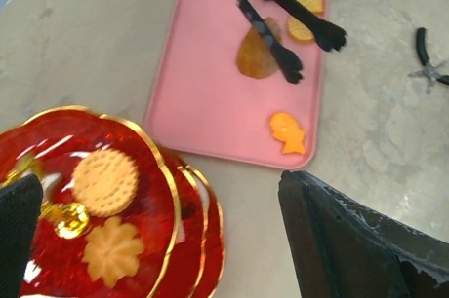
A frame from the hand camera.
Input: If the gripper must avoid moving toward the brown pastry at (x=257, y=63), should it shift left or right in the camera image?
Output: Left.
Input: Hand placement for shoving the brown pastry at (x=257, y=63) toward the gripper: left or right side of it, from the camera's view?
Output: Right.
